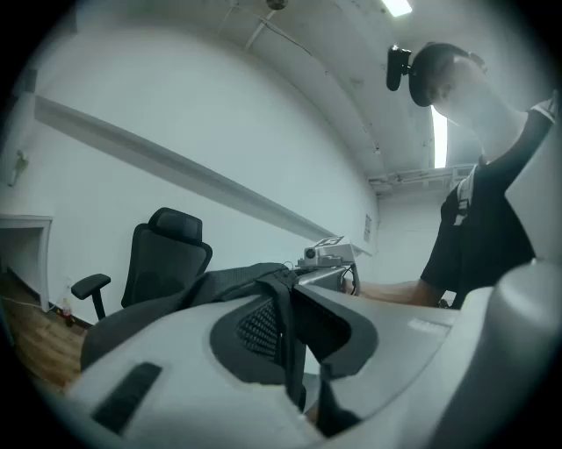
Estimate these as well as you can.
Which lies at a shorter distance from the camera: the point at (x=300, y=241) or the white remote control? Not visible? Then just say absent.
absent
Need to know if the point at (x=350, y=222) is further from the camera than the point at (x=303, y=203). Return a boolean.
true
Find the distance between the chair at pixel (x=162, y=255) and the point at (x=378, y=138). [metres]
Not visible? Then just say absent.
3.08
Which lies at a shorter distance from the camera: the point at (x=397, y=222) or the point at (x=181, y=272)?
point at (x=181, y=272)
